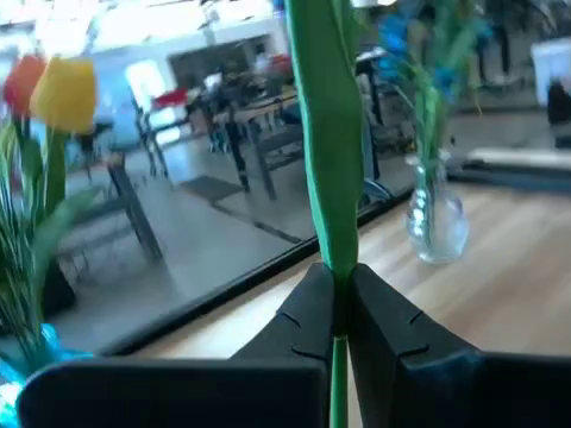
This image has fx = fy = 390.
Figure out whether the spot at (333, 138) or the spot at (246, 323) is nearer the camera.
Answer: I'd say the spot at (333, 138).
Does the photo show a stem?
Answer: yep
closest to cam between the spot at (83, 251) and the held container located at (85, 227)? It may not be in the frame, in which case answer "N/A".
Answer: N/A
